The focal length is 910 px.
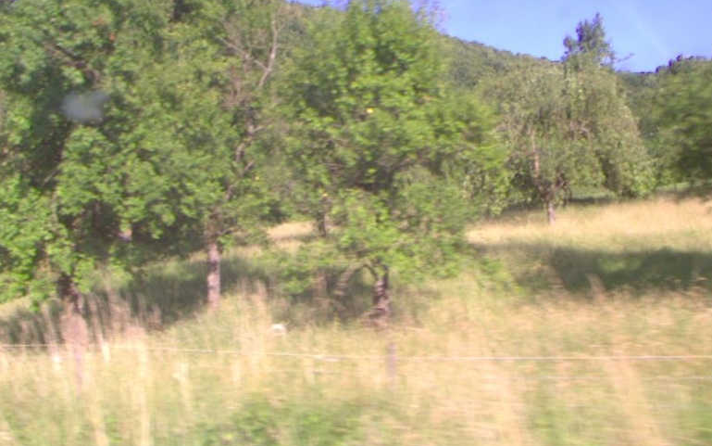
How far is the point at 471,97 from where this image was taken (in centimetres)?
1564

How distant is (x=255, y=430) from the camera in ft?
24.0

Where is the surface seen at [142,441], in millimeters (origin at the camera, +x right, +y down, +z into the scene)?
(-1803, 1769, 7461)

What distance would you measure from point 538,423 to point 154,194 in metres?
8.33

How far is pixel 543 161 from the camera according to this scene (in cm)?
3680

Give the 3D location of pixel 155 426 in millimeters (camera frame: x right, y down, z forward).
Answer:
(-1753, 1689, 7712)

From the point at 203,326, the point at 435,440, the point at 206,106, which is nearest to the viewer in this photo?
the point at 435,440

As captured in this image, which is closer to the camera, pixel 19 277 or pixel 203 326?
pixel 19 277

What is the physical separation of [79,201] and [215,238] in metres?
6.50

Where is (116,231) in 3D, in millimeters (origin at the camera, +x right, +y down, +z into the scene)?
(-4136, 138, 15418)

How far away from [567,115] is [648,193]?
44.0 feet

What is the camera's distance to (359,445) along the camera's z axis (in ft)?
22.0

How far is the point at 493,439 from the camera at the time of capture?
5.94 meters

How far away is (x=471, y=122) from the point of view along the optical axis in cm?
1613

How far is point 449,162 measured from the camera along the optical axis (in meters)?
16.8

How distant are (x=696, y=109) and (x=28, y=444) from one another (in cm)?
915

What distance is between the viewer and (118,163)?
13456 mm

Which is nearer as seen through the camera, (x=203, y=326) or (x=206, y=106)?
(x=206, y=106)

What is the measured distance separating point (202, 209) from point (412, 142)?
13.4 ft

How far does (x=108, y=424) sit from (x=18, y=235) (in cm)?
744

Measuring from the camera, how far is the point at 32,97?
50.7ft

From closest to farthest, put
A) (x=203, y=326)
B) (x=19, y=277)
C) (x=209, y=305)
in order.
(x=19, y=277) → (x=203, y=326) → (x=209, y=305)
